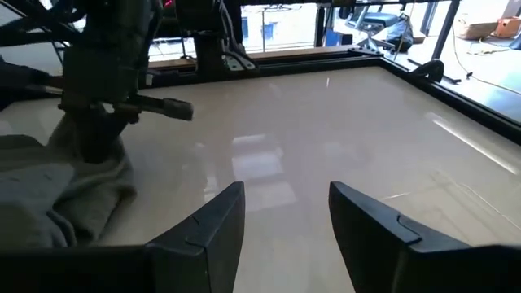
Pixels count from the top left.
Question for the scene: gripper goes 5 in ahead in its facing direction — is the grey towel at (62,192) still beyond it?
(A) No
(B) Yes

A

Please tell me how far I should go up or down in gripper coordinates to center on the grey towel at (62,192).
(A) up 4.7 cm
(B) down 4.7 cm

B

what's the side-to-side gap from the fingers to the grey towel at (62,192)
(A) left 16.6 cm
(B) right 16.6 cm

A

